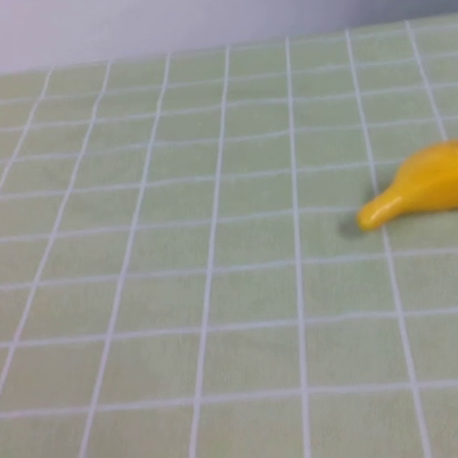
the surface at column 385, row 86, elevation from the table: 0 millimetres
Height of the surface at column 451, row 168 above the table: 32 millimetres
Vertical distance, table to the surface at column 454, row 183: 25 millimetres
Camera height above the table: 268 millimetres
